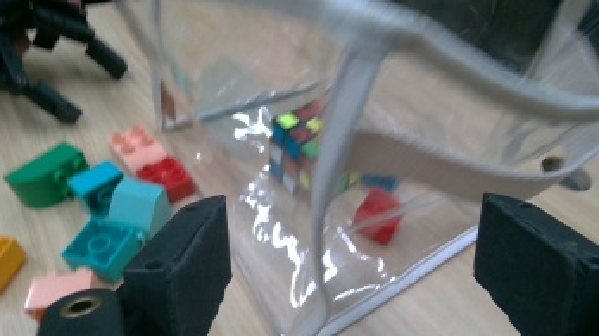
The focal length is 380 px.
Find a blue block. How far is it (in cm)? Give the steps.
Position in the image: (94, 183)
Opposite edges: (81, 202), (116, 167)
Size in the image = √((116 − 81)² + (202 − 167)²) = 49 px
Physical size ≈ 3.4 cm
Depth = focal length × physical size / size in the image = 380 × 3.4 / 49 = 26.4 cm
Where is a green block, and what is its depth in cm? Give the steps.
Position in the image: (37, 180)
Opposite edges: (38, 156), (63, 199)
Size in the image = √((63 − 38)² + (199 − 156)²) = 50 px
Physical size ≈ 3.5 cm
Depth = focal length × physical size / size in the image = 380 × 3.5 / 50 = 26.6 cm
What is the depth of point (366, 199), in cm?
29.8
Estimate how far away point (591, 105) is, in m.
0.107
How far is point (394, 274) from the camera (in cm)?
27.6
